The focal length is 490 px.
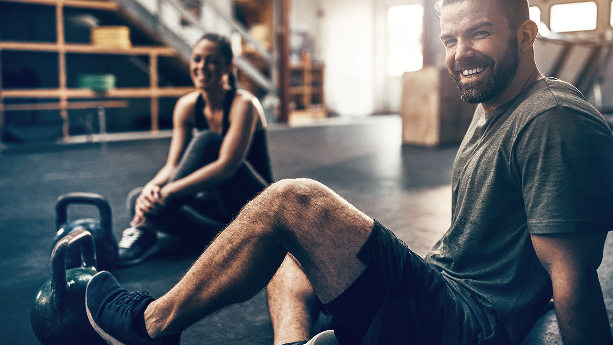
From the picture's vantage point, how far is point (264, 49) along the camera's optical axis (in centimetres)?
1079

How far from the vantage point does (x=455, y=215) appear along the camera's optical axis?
52.1 inches

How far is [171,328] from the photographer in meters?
1.15

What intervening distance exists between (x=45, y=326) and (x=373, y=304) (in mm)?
1013

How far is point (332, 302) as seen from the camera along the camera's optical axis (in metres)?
1.08

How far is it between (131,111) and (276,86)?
9.37 feet

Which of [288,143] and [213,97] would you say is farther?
[288,143]

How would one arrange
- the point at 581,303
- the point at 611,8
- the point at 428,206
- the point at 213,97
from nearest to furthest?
the point at 581,303, the point at 213,97, the point at 428,206, the point at 611,8

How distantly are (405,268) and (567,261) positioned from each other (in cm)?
31

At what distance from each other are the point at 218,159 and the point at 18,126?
5.42 metres

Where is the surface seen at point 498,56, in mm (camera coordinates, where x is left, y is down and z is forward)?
(-448, -271, 1145)

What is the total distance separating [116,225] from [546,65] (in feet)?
31.4

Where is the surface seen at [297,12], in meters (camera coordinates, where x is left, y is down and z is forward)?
(0.22, -4.21, 12.91)

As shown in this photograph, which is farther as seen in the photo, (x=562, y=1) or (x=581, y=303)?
(x=562, y=1)

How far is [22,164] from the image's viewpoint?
530 cm

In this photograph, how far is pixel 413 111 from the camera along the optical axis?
22.9 feet

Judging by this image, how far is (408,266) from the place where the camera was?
1079mm

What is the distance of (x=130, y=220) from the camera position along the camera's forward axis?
10.2ft

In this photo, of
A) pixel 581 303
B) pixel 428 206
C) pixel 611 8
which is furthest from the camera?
pixel 611 8

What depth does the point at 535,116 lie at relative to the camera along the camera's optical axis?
3.30ft

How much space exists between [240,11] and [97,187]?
847 centimetres

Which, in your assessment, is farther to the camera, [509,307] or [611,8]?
[611,8]

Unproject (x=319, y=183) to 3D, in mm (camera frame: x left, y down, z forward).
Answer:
(-29, 26, 1135)
